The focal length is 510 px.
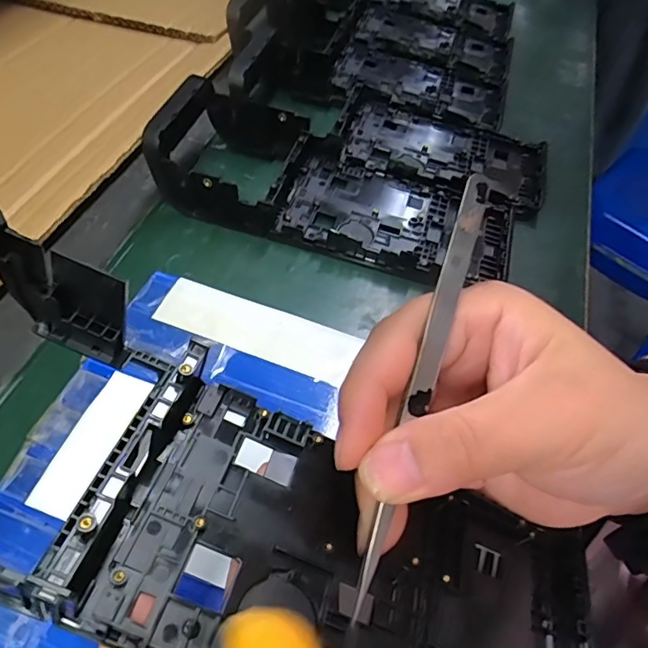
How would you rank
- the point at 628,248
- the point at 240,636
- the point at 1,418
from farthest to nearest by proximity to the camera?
the point at 628,248 → the point at 1,418 → the point at 240,636

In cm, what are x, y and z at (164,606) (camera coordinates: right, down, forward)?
(-3.9, 7.0, 12.6)

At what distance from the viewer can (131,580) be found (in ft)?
0.415

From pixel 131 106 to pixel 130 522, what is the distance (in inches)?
12.79

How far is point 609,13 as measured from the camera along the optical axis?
66.0cm

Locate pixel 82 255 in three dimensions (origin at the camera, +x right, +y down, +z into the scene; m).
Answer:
(-0.136, -0.039, 0.289)

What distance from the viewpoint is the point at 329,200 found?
0.321 m

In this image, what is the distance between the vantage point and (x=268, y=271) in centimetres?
29.1

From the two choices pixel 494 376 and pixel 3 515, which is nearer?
pixel 494 376

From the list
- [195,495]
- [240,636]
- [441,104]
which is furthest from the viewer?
[441,104]

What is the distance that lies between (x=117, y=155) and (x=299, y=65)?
14.9cm

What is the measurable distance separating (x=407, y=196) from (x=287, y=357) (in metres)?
0.144

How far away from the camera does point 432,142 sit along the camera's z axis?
0.364m

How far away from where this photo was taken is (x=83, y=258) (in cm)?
28.9

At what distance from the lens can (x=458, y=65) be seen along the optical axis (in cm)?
42.7

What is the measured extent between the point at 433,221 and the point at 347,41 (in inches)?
8.45

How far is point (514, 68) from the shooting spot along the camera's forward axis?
0.438m

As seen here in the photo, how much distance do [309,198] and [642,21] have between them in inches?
24.89

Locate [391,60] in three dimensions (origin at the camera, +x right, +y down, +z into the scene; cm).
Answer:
(5.6, -21.9, 42.7)

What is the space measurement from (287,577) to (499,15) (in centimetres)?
54.8

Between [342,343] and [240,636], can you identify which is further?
[342,343]

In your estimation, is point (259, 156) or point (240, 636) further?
point (259, 156)

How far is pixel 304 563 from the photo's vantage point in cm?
14.4
